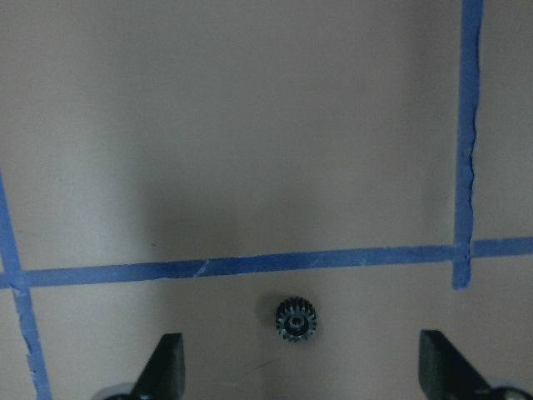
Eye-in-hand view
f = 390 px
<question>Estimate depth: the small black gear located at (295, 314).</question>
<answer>21.0 cm</answer>
